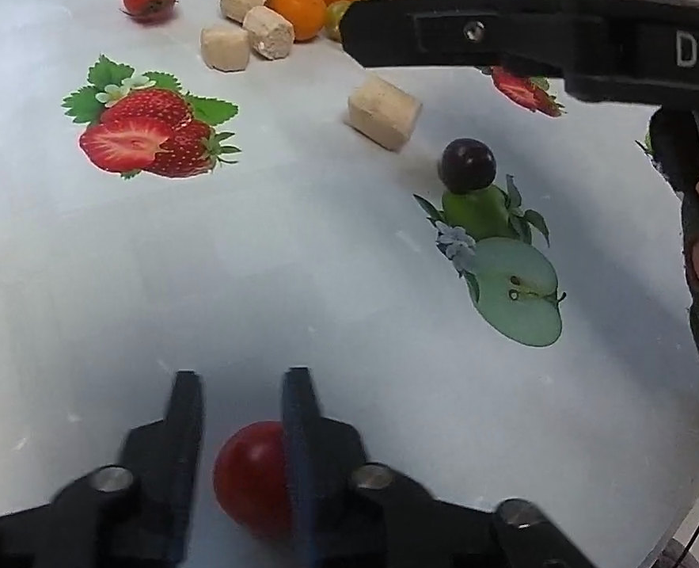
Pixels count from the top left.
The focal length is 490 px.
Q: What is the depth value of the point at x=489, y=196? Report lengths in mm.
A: 244 millimetres.
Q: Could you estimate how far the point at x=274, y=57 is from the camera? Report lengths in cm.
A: 24.3 centimetres.
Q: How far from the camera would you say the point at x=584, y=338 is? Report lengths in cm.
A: 21.7 centimetres.
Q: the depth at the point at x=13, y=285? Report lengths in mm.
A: 138 millimetres.
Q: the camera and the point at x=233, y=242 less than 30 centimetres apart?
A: Yes.
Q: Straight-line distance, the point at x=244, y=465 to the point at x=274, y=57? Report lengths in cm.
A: 21.4 centimetres.
